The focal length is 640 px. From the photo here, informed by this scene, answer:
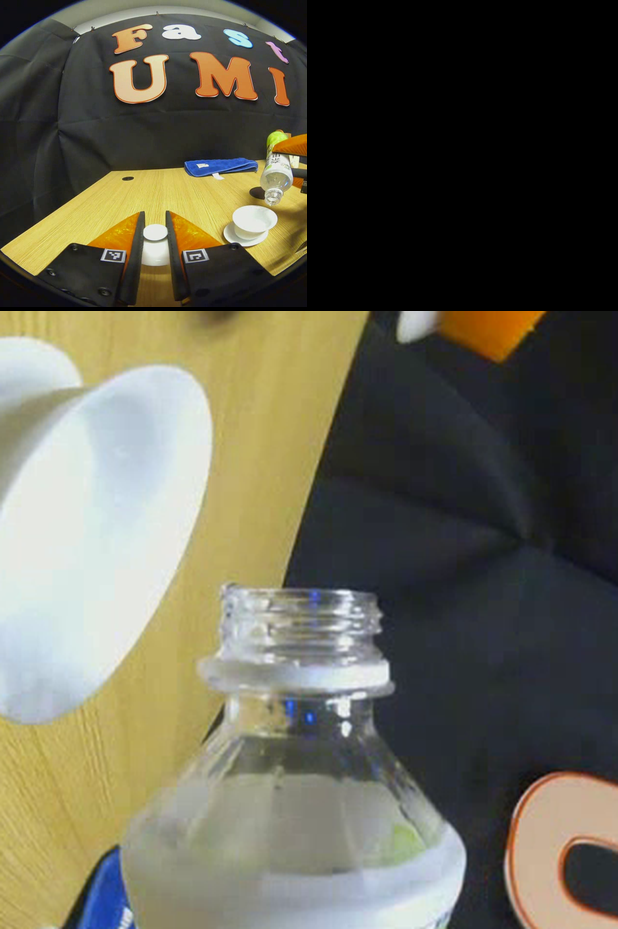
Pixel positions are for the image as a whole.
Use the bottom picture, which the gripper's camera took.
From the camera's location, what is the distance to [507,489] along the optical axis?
0.832 metres

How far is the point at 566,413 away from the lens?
2.522 feet

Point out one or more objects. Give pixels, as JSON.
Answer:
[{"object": "teacup", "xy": [67, 537]}]

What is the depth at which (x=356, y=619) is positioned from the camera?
9.9 cm

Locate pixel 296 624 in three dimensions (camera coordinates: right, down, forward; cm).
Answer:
(-0.2, 0.1, 9.7)

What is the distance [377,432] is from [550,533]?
0.984 ft

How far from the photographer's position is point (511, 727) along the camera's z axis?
70.0cm

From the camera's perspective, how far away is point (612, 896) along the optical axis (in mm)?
554

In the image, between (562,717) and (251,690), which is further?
(562,717)

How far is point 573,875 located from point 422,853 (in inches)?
23.87

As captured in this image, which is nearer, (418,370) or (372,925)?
(372,925)

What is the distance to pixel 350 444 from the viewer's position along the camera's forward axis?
81.9 cm

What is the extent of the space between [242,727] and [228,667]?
0.011 m

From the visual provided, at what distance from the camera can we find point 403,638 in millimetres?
761

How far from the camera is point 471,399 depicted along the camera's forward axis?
79.3 centimetres

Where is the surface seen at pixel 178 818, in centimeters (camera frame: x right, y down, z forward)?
(-2.0, 3.4, 8.9)

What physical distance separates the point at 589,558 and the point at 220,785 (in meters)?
0.910
